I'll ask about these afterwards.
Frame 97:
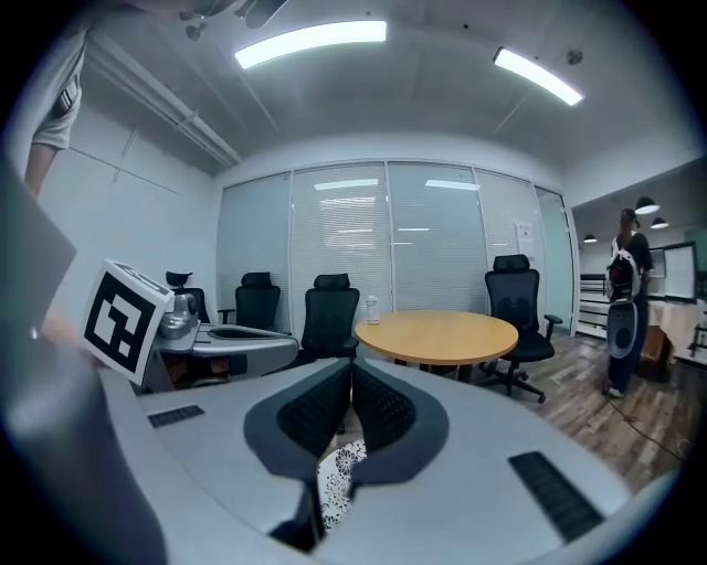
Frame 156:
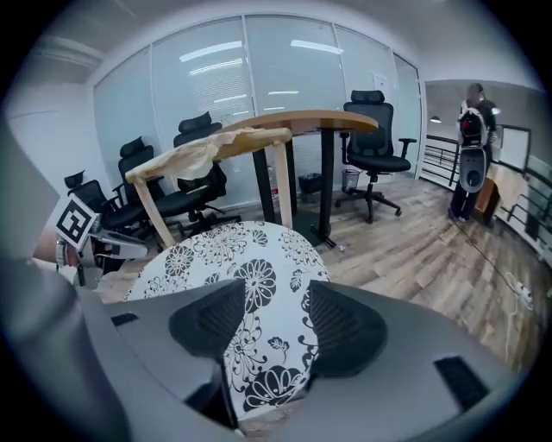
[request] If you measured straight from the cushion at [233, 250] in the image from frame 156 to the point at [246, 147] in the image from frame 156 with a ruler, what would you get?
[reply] 0.2 m
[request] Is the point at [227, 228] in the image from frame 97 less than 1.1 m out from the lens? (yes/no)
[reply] no
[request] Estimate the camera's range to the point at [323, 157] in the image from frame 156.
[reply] 0.7 m
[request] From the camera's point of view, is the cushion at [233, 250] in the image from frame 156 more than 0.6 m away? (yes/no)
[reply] no
